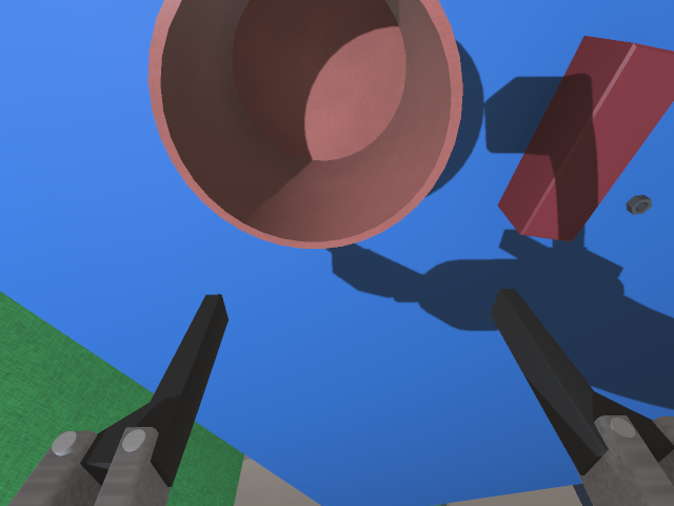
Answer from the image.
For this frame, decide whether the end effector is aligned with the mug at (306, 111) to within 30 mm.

No

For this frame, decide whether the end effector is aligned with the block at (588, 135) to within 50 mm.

No

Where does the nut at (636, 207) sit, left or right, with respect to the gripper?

It's right for the nut at (636, 207).

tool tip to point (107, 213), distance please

About 6.7 in straight-line.

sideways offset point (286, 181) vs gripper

My estimate is 1.2 in left.

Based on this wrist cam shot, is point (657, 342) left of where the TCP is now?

No

